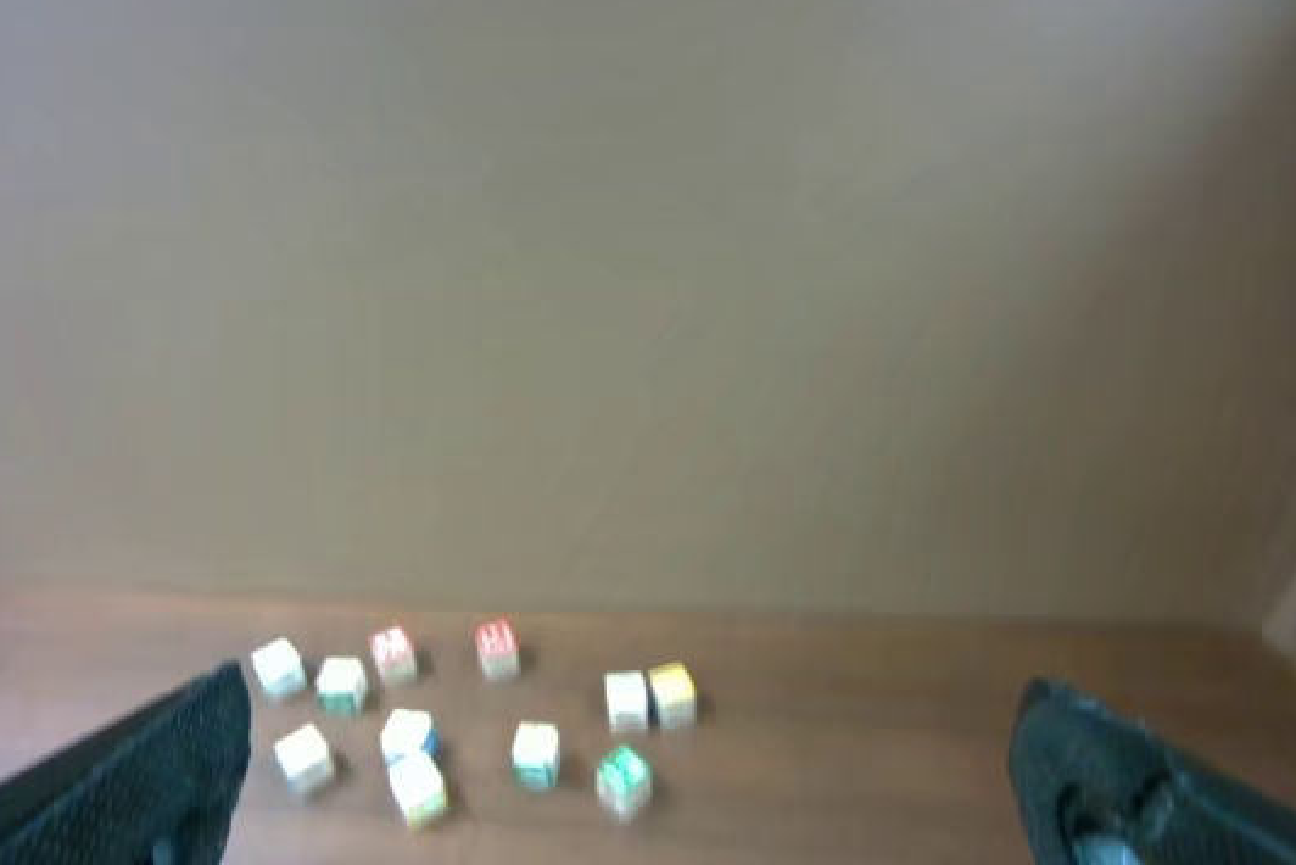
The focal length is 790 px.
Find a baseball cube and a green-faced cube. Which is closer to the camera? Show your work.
Baseball cube: pixel (278, 661), depth ~ 66.6 cm
Green-faced cube: pixel (537, 756), depth ~ 58.5 cm
Comparison: 58.5 < 66.6
Closer: green-faced cube
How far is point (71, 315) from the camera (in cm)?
63.8
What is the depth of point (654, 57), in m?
0.508
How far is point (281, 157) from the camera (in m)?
0.559
